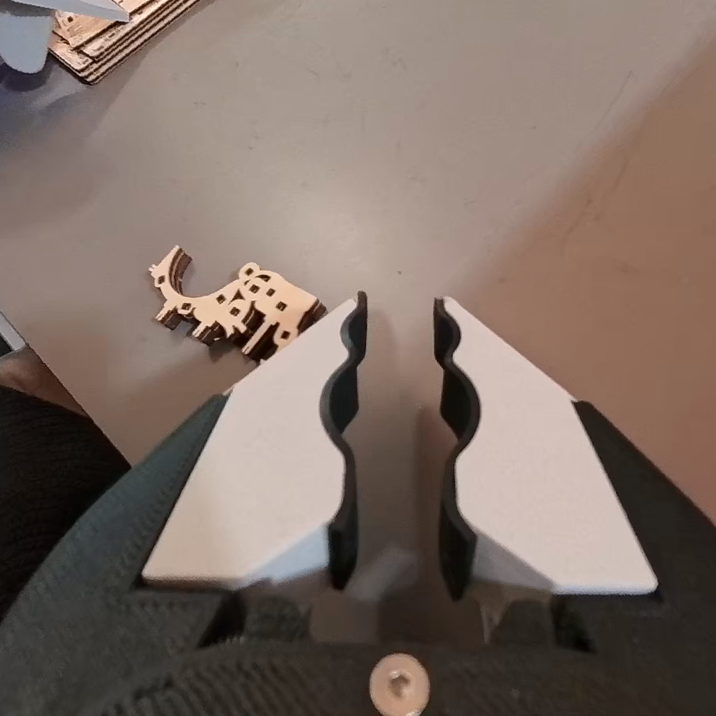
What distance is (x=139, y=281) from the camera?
0.240 meters

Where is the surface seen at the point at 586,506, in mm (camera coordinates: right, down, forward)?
(34, 22, 71)

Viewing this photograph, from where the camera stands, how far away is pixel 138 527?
74 millimetres

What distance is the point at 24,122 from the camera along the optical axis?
0.339m

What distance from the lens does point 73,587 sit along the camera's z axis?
6.7cm

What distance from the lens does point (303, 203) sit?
0.747 feet

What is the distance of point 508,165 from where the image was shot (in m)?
0.199

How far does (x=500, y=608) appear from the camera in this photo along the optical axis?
73 millimetres

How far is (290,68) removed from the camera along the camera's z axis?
27.6cm

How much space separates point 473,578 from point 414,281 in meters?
0.132

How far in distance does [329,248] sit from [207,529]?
0.511 feet

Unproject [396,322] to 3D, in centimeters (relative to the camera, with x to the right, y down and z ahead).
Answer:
(1.6, -1.4, 18.5)

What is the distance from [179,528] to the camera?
73mm

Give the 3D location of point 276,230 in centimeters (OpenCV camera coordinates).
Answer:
(-3.5, -5.8, 22.5)
